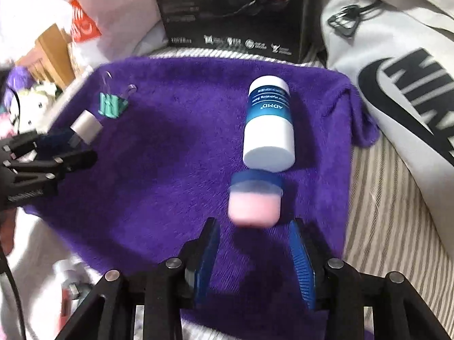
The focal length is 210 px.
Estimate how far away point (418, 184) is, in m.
0.14
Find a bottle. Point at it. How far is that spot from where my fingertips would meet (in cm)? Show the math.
Where the fingertips would meet: pixel (256, 228), depth ≈ 12.9 cm
Bottle: pixel (267, 147), depth ≈ 13.1 cm
Ahead = object depth - fingertip depth = 13.1 - 12.9 = 0.2 cm
Right of the fingertips ≈ 0.7 cm
Down from the fingertips ≈ -5.1 cm
Distance = √(ahead² + right² + down²) = √(0.2² + 0.7² + (-5.1)²) = 5.2 cm
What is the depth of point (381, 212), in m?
0.14
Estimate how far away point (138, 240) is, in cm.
13.6
